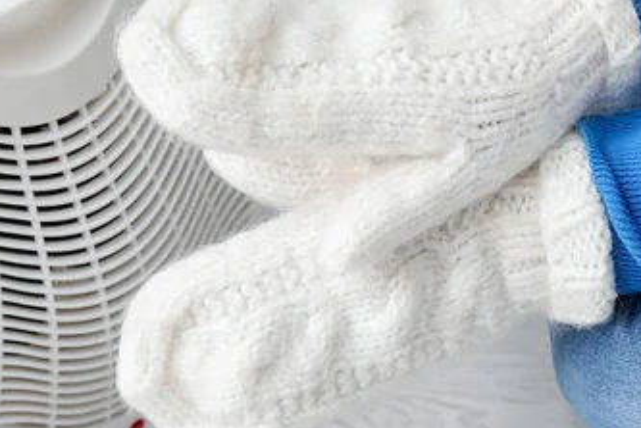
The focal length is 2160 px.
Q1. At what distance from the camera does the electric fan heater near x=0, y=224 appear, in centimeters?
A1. The camera sees the electric fan heater near x=0, y=224 at a depth of 93.6 centimeters.

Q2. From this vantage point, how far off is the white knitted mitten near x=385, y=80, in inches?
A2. From where the picture was taken, the white knitted mitten near x=385, y=80 is about 33.5 inches away.

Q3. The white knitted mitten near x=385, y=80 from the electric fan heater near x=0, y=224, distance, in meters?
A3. From the white knitted mitten near x=385, y=80 to the electric fan heater near x=0, y=224 it is 0.192 meters.

